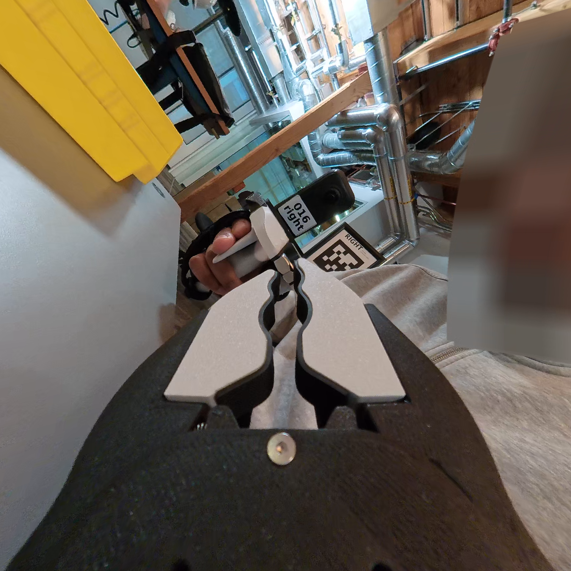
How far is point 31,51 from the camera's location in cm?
22.6

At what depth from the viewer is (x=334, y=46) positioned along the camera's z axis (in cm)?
317.9

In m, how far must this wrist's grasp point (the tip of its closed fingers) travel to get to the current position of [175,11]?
7.008

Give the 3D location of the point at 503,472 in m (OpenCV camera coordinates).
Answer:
(0.176, 0.150, 0.193)

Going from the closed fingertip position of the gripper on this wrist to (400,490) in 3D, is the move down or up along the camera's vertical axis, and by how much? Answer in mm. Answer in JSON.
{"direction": "down", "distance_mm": 47}

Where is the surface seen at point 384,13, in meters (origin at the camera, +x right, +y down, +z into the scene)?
(0.826, -2.273, 2.000)

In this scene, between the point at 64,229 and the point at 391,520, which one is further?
the point at 64,229

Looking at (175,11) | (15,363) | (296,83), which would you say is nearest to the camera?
(15,363)

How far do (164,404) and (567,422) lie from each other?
12.50 inches

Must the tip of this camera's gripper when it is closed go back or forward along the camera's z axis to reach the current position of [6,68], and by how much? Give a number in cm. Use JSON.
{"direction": "forward", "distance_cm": 8.5}

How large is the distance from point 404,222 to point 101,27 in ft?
10.893

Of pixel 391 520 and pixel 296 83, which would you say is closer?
pixel 391 520

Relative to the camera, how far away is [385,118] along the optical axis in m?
2.272

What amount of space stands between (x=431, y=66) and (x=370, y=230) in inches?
69.17

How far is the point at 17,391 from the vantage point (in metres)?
0.090

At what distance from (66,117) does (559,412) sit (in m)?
0.561

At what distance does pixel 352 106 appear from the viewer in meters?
3.113

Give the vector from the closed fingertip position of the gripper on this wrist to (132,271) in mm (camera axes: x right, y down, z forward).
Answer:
(-134, -3, 69)

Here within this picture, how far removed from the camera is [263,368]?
0.235 feet

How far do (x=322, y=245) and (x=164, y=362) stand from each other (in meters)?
1.011

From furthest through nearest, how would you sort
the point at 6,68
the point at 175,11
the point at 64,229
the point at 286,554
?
1. the point at 175,11
2. the point at 6,68
3. the point at 64,229
4. the point at 286,554

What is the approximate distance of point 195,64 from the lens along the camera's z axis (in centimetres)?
131.8

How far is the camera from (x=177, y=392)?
6.5 cm

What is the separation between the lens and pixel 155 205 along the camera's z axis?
40.5cm

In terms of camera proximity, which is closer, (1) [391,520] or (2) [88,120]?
(1) [391,520]

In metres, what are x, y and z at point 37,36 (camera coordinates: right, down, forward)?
(-0.229, -0.231, 0.222)

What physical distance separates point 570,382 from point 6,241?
0.435 meters
